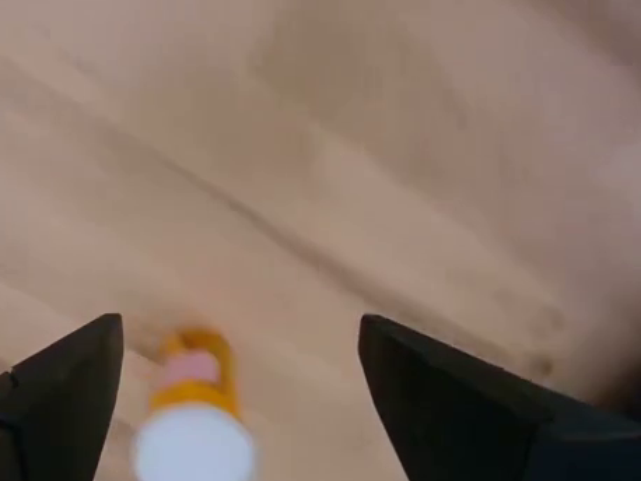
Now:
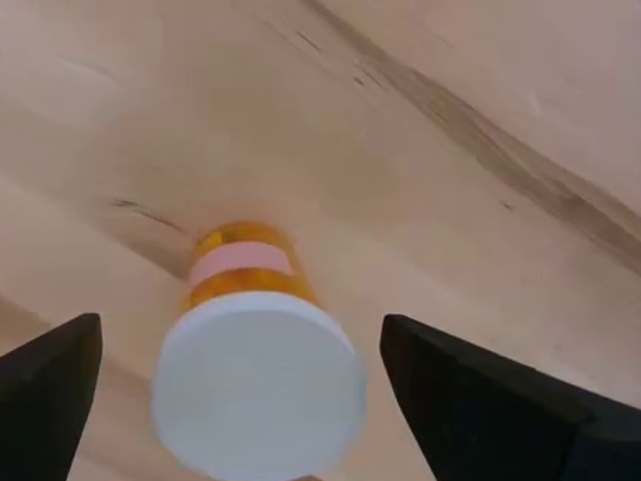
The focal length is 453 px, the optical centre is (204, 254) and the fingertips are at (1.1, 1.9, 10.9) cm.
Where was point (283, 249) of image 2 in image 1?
[219, 358]
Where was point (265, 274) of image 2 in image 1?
[203, 385]
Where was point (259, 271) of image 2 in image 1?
[200, 382]
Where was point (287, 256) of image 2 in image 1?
[220, 365]
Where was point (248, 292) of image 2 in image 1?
[191, 401]
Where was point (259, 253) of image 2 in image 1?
[203, 365]
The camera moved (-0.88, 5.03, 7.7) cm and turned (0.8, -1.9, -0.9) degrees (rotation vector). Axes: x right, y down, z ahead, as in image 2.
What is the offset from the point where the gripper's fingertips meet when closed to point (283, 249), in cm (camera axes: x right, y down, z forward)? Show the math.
Same point in image 1: (219, 358)
Lens distortion: small
Without the rotation = (219, 358) rotated by (-0.8, 1.9, 0.9) degrees = (232, 365)
Disparity in y = 365 − 249 = 116 px
Pixels from centre = 365 − 254 = 111 px
Depth = (focal length × move down − pixels from centre × move ahead) / disparity = (453 × 5.03 − 111 × 7.7) / 116 = (2278.59 − 854.7) / 116 = 1423.89 / 116 = 12.3 cm
Right of the camera = (x − centre x) × depth / focal length = (283 − 204) × 12.3 / 453 = 2.1 cm
Down from the camera = (y − centre y) × depth / focal length = (249 − 254) × 12.3 / 453 = -0.1 cm
Offset = (right, down, depth) − fingertips = (2.1, -0.1, 12.3) − (1.1, 1.9, 10.9) = (1.0, -2.0, 1.4) cm
If I closed now, would that point be between the fingertips? no
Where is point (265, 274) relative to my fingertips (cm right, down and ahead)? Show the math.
Same point in image 1: (203, 385)
Lens distortion: small
Without the rotation = (203, 385) rotated by (-0.8, 1.9, 0.9) degrees = (216, 392)
Disparity in y = 392 − 274 = 118 px
Pixels from centre = 392 − 254 = 138 px
Depth = (focal length × move down − pixels from centre × move ahead) / disparity = (453 × 5.03 − 138 × 7.7) / 118 = (2278.59 − 1062.6) / 118 = 1215.99 / 118 = 10.3 cm
Right of the camera = (x − centre x) × depth / focal length = (265 − 204) × 10.3 / 453 = 1.4 cm
Down from the camera = (y − centre y) × depth / focal length = (274 − 254) × 10.3 / 453 = 0.5 cm
Offset = (right, down, depth) − fingertips = (1.4, 0.5, 10.3) − (1.1, 1.9, 10.9) = (0.3, -1.4, -0.6) cm
If I closed now, would that point be between the fingertips? maybe
